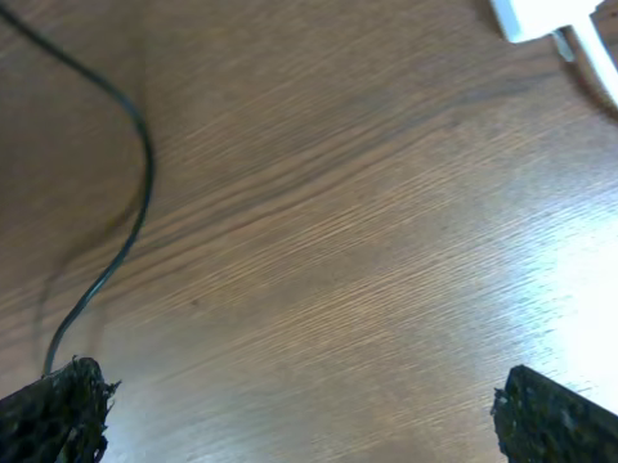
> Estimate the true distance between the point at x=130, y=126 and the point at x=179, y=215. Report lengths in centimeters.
around 6.5 cm
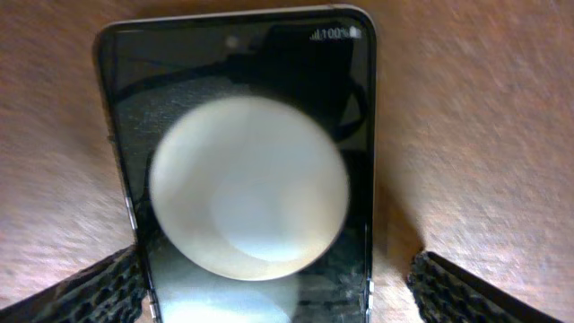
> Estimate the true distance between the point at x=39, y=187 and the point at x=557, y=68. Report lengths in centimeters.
around 16.0 cm
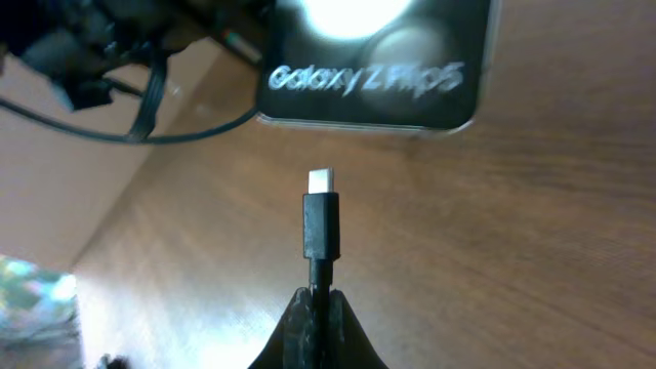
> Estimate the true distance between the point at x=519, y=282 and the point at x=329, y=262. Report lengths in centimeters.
around 13.6 cm
